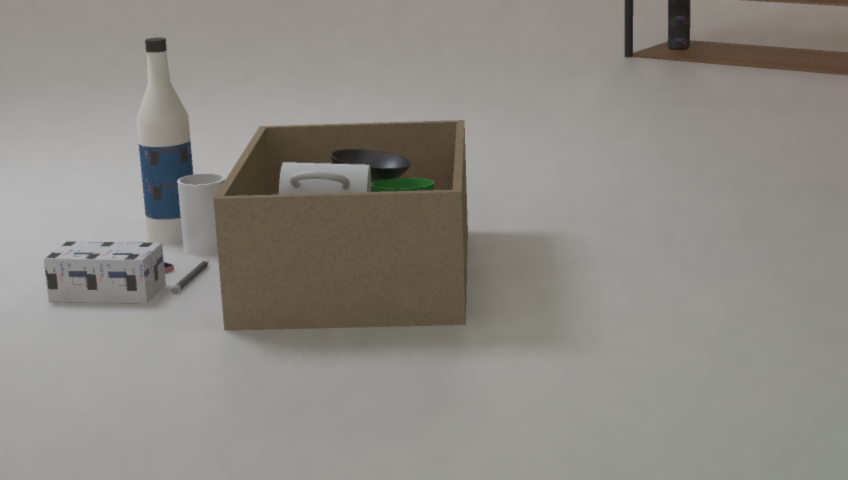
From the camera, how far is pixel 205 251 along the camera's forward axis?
2164mm

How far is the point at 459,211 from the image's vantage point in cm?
180.5

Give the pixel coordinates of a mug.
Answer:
(199, 212)

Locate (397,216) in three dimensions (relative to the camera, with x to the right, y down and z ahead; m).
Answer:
(-0.032, -0.028, 1.810)

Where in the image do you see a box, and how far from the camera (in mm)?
(105, 272), 1966 mm

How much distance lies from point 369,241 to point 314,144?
15.93 inches

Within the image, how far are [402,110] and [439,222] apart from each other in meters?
1.295

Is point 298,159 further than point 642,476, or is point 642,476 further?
point 298,159

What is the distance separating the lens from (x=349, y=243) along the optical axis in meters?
1.822

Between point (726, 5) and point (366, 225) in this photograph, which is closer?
point (366, 225)

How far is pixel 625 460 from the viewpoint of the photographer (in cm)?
146.4

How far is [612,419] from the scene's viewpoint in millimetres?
1559

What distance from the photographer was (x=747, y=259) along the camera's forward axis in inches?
80.83

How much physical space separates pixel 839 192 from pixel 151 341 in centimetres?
113.6

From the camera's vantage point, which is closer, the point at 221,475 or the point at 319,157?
the point at 221,475

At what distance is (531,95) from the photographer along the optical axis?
125.06 inches

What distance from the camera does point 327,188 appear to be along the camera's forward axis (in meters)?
1.899

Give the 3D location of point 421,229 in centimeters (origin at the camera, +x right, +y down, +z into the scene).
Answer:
(-0.3, -1.3, 181.4)

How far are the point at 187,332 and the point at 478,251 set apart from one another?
0.472 meters
